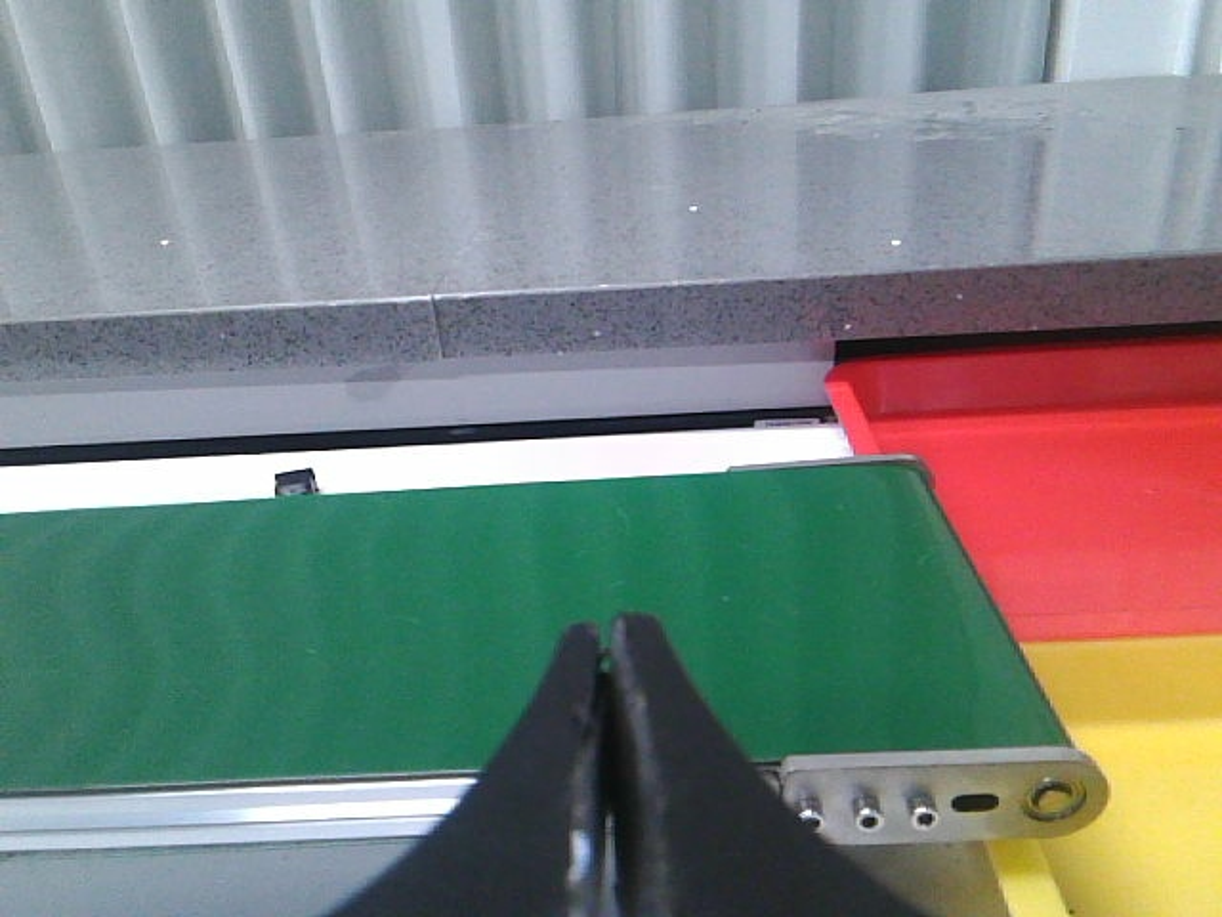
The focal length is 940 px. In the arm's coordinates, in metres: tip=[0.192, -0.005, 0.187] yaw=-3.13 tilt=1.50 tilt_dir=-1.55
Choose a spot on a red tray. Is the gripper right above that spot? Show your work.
Red tray: pixel (1072, 457)
Going straight down, the gripper lands: below the picture
Gap right in the picture: about 0.221 m
Gap up in the picture: about 0.352 m
Picture right, in the arm's axes = (cos(yaw), sin(yaw)) = (cos(-3.13), sin(-3.13)) = (-1.000, -0.012)
Picture up, in the arm's axes = (-sin(yaw), cos(yaw)) = (0.012, -1.000)
Move = gap right * picture right + gap up * picture up = 0.221 * (-1.000, -0.012) + 0.352 * (0.012, -1.000) = (-0.217, -0.355) m
Goal = tip + move = (0.192, -0.005) + (-0.217, -0.355) = (-0.025, -0.360) m
Distance to move = sqrt((-0.217)^2 + (-0.355)^2) = 0.416 m
Lined up (within 0.02 m)? 0.416 >= 0.02, so no
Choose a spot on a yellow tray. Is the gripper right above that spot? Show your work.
Yellow tray: pixel (1138, 702)
Going straight down, the gripper lands: below the picture
Gap right in the picture: about 0.162 m
Gap up in the picture: about 0.168 m
Picture right, in the arm's axes = (cos(yaw), sin(yaw)) = (cos(-3.13), sin(-3.13)) = (-1.000, -0.012)
Picture up, in the arm's axes = (-sin(yaw), cos(yaw)) = (0.012, -1.000)
Move = gap right * picture right + gap up * picture up = 0.162 * (-1.000, -0.012) + 0.168 * (0.012, -1.000) = (-0.160, -0.170) m
Goal = tip + move = (0.192, -0.005) + (-0.160, -0.170) = (0.032, -0.175) m
Distance to move = sqrt((-0.160)^2 + (-0.170)^2) = 0.233 m
Lined up (within 0.02 m)? 0.233 >= 0.02, so no
